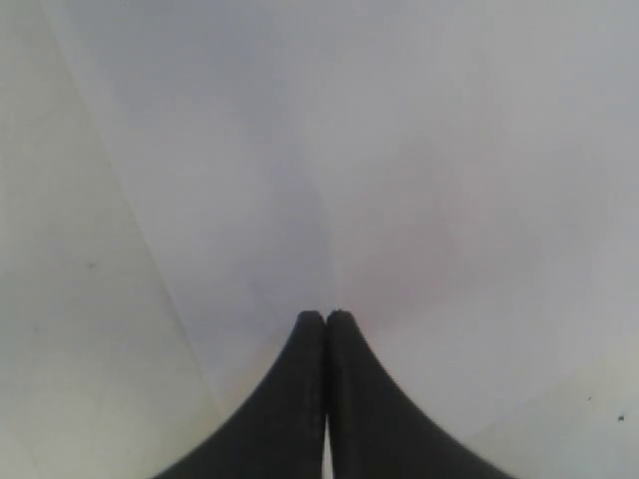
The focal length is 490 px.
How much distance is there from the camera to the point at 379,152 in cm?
12.8

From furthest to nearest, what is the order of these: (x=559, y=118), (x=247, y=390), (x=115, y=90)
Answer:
(x=559, y=118), (x=247, y=390), (x=115, y=90)

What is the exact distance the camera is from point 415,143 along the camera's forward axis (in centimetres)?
13.1

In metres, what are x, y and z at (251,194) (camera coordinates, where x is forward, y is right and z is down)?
(0.117, -0.016, -0.006)

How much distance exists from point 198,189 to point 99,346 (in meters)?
0.04

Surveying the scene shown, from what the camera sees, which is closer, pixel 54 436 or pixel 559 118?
pixel 54 436

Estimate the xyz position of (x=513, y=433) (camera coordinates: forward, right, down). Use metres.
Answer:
(0.170, 0.067, 0.074)

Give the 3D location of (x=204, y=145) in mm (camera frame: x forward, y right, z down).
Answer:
(111, -26, -16)

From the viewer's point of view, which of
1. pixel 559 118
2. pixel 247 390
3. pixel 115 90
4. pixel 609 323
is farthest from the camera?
pixel 609 323

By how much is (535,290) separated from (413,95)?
0.249ft

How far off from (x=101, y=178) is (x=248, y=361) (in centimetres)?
5.6

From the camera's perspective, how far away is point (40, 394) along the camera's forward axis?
0.11 meters

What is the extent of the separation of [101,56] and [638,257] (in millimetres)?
176

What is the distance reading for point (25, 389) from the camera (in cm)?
10.6

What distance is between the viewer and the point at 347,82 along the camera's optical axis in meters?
0.12

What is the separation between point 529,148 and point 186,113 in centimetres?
9.8

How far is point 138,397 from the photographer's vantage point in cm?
11.5

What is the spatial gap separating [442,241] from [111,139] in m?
0.09

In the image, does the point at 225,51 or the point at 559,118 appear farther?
the point at 559,118

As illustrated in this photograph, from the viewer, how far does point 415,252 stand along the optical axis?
0.14 m

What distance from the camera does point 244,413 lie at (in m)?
0.07

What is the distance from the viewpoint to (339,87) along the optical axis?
0.397 ft

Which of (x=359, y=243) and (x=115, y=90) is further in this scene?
(x=359, y=243)
